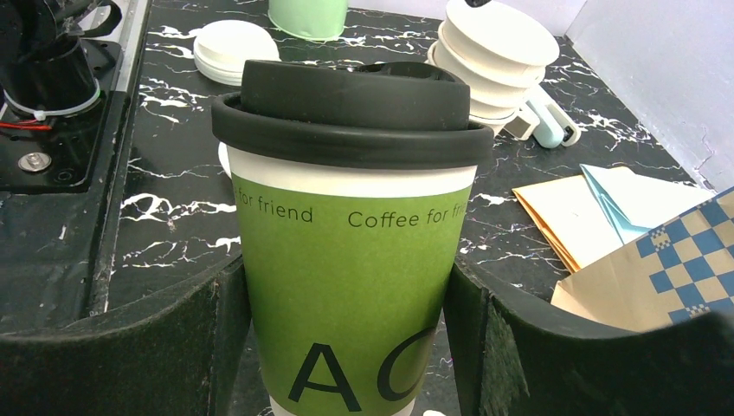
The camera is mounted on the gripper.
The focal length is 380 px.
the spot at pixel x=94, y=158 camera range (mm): 307
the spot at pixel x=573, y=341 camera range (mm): 55
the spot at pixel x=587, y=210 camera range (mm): 417
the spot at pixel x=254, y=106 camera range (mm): 96
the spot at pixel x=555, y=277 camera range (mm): 356
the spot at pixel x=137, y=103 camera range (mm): 359
